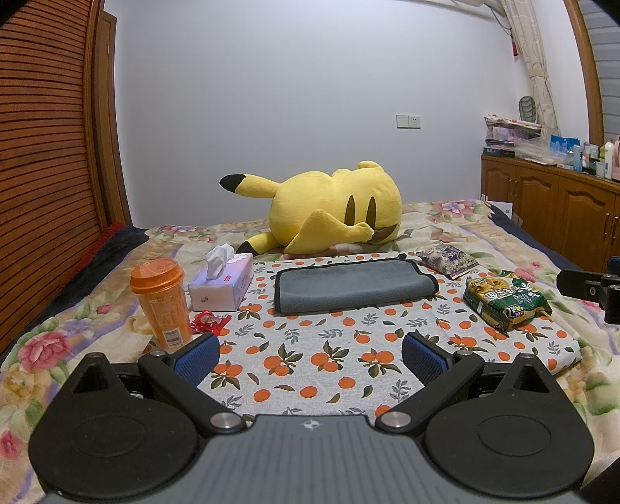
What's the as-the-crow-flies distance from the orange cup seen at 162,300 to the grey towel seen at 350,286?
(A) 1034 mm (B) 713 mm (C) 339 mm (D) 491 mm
C

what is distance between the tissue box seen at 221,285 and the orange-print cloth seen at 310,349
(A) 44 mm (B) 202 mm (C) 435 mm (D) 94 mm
B

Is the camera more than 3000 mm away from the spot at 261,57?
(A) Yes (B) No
B

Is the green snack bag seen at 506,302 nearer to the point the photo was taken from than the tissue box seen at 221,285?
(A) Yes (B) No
A

